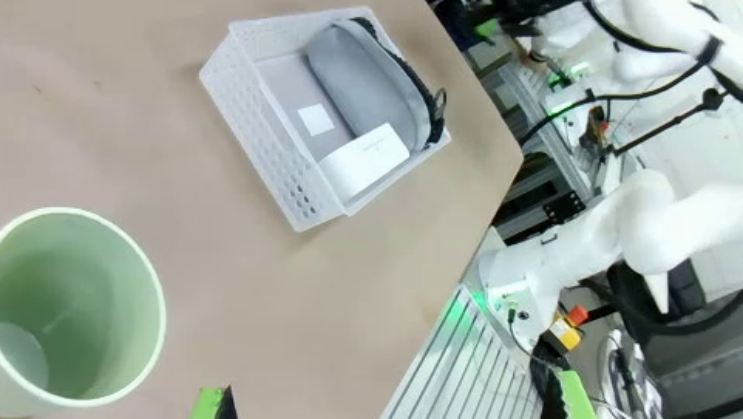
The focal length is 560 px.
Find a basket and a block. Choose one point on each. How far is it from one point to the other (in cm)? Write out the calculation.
Basket: pixel (258, 110), depth: about 51.5 cm
Block: pixel (363, 158), depth: about 56.6 cm
Offset in the image plane: about 10.7 cm
Depth offset = 56.6 - 51.5 = 5.1 cm
Distance = sqrt(offset in the image plane^2 + depth offset^2) = sqrt(10.7^2 + 5.1^2) = 11.9 cm
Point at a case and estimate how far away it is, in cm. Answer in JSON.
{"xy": [363, 76], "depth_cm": 66.0}
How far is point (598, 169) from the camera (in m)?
1.986
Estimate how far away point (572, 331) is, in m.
1.095
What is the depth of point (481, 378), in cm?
94.0
